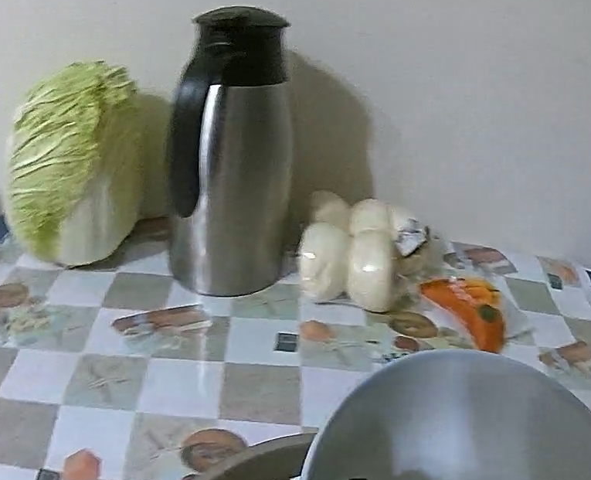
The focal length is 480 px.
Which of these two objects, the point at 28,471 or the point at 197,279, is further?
the point at 197,279

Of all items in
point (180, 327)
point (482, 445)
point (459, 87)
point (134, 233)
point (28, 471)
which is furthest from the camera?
point (134, 233)

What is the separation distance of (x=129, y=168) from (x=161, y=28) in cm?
16.3

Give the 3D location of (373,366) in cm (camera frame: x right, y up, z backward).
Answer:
(7.0, -11.2, -41.1)

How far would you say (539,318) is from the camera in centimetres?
50.9

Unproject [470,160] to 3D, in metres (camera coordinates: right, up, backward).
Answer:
(0.210, 0.107, -0.557)

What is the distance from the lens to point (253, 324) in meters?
0.441

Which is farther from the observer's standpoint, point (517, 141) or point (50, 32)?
point (517, 141)

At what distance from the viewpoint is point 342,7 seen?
468mm

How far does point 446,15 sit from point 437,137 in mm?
152

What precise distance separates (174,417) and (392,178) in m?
0.380

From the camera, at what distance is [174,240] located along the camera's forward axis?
1.533ft

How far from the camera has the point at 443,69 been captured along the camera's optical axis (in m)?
0.500

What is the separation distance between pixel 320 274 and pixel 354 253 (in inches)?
1.50

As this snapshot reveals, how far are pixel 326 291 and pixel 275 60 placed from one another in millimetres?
223

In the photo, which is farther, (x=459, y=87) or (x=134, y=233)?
(x=134, y=233)

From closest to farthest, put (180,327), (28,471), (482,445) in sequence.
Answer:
(482,445) → (28,471) → (180,327)

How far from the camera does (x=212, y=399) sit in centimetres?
36.1

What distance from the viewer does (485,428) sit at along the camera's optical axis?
0.146 m

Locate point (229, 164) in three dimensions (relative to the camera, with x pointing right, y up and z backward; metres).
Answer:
(-0.057, 0.068, -0.415)

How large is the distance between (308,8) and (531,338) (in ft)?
1.420

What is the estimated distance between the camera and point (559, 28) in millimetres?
462

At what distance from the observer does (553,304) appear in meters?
0.540
